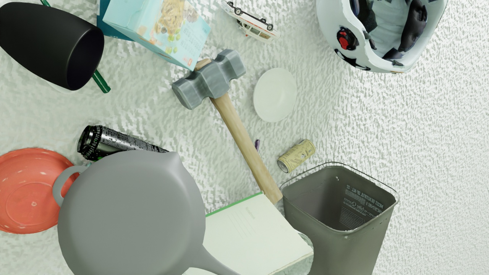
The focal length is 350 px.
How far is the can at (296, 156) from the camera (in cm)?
74.3
